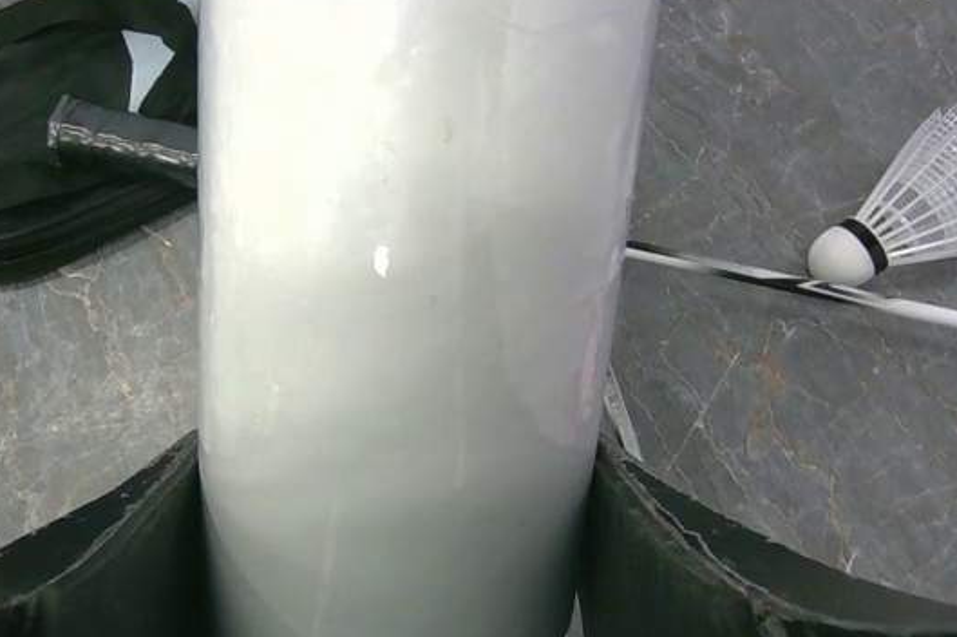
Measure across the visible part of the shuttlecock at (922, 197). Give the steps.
Actual span ≈ 5.0 cm
Edges: (908, 139), (938, 257)
Apparent span = √((938 − 908)² + (257 − 139)²) = 122 px
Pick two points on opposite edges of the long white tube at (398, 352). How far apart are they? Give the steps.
Actual span ≈ 5.6 cm
Edges: (201, 352), (606, 352)
Apparent span = 606 − 201 = 405 px
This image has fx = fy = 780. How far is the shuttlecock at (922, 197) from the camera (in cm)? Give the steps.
Depth = focal length × actual span / apparent span = 780 × 5.0 / 122 = 32.0 cm
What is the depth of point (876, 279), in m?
0.34
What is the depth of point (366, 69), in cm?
8.7
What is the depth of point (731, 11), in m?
0.37
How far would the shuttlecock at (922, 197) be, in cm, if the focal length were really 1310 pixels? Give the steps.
Depth = focal length × actual span / apparent span = 1310 × 5.0 / 122 = 53.7 cm
